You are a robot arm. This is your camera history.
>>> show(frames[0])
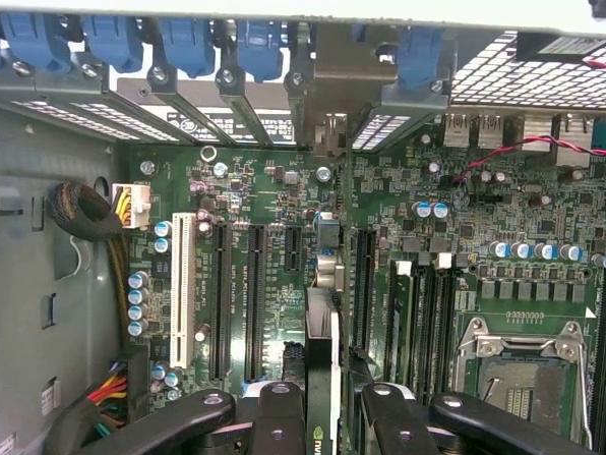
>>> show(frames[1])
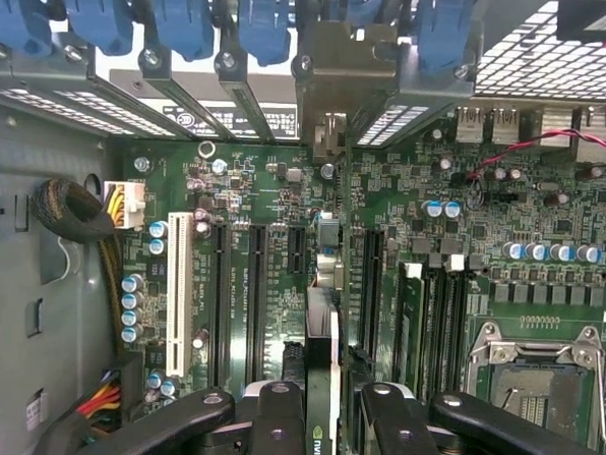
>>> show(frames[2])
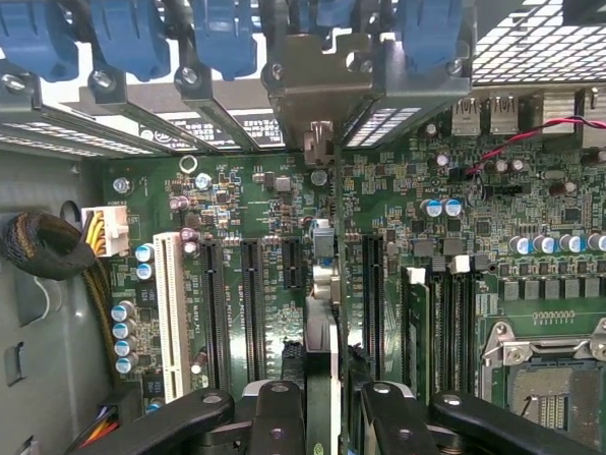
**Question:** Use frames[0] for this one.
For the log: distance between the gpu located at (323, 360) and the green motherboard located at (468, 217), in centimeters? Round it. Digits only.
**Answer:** 14

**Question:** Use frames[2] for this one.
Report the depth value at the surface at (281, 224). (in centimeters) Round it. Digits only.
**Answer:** 20

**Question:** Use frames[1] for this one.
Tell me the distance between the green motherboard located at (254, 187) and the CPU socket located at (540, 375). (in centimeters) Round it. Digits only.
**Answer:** 19

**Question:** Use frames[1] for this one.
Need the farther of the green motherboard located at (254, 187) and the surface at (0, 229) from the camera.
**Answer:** green motherboard located at (254, 187)

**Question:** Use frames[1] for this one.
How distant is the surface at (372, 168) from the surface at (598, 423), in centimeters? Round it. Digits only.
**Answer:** 19

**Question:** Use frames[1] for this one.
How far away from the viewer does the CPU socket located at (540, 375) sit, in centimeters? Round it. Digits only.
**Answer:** 22

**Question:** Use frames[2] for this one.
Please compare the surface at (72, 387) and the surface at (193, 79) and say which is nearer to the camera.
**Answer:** surface at (193, 79)

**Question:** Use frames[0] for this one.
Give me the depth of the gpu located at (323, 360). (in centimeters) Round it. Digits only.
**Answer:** 13

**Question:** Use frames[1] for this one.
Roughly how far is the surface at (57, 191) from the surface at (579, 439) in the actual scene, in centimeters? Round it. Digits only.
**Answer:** 29

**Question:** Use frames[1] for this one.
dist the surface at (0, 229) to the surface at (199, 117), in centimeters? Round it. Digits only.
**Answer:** 8

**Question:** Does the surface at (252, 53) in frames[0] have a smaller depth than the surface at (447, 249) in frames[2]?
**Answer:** yes

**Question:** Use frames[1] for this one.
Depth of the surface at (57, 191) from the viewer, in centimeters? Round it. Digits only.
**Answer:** 16

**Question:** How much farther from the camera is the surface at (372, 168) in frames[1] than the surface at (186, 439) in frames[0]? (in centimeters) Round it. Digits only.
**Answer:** 13

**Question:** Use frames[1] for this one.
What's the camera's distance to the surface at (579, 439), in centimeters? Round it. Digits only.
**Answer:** 22

